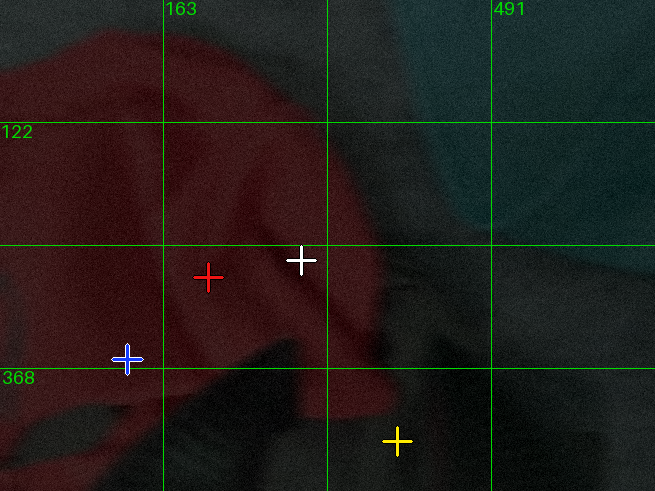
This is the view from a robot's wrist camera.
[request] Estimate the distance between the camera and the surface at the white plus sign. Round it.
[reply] ~0.18 m
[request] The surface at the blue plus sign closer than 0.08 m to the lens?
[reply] no
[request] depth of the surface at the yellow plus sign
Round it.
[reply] ~0.18 m
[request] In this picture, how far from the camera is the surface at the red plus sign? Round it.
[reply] ~0.17 m
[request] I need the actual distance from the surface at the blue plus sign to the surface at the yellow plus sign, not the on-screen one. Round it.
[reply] ~0.09 m
